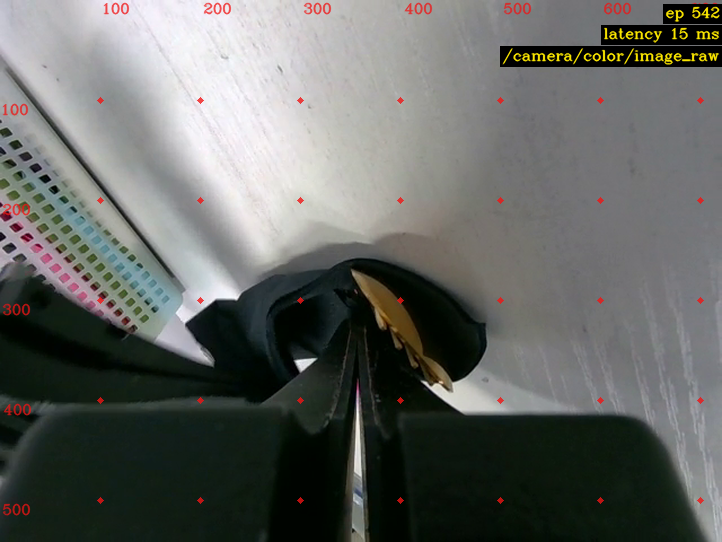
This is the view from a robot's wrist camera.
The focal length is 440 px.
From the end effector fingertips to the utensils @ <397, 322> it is 34 mm.
